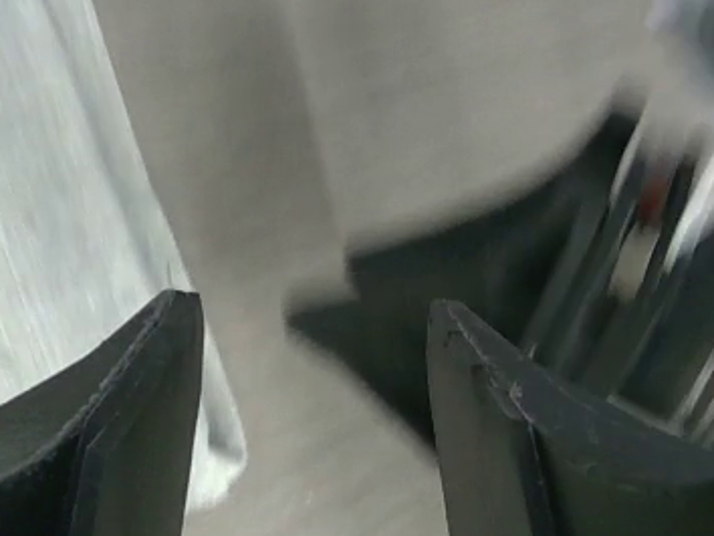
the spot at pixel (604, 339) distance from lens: 0.210 meters
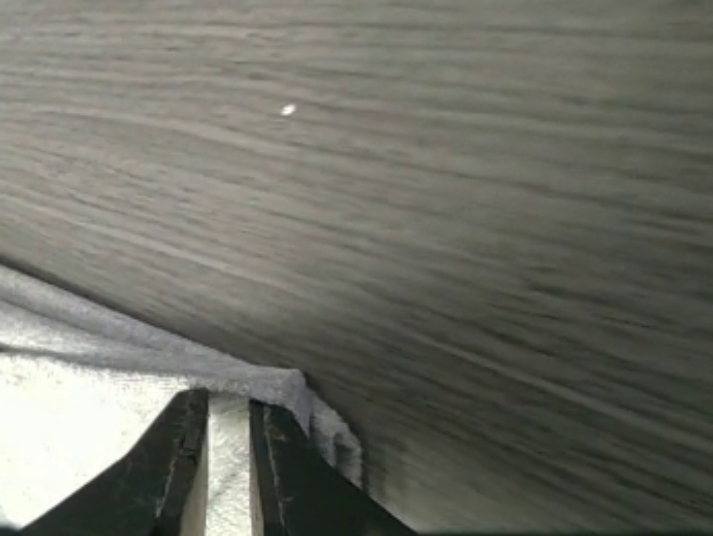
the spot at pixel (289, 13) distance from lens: 0.119 meters
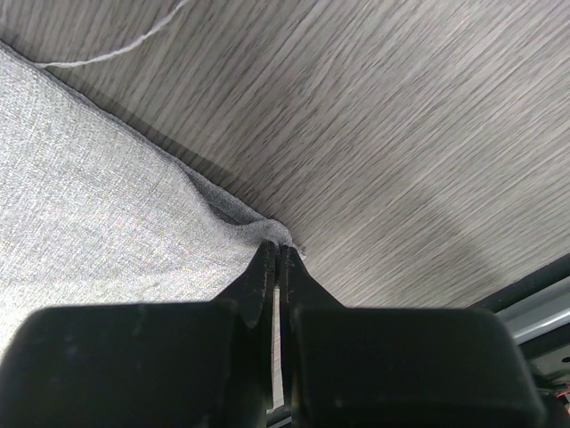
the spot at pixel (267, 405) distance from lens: 0.080 meters
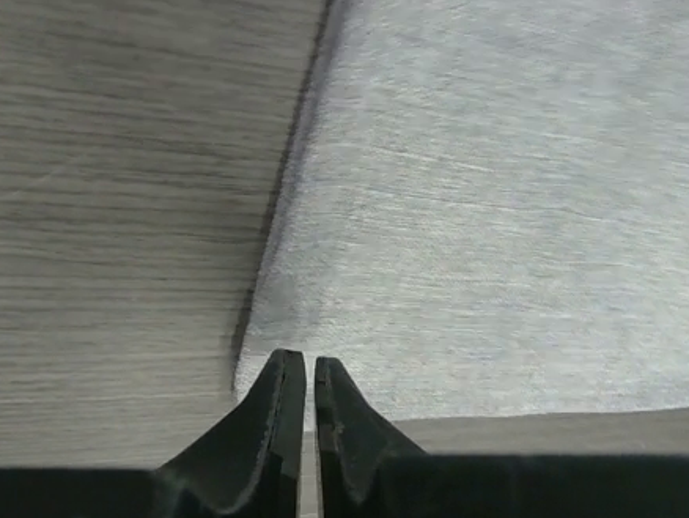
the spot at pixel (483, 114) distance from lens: 0.138 meters
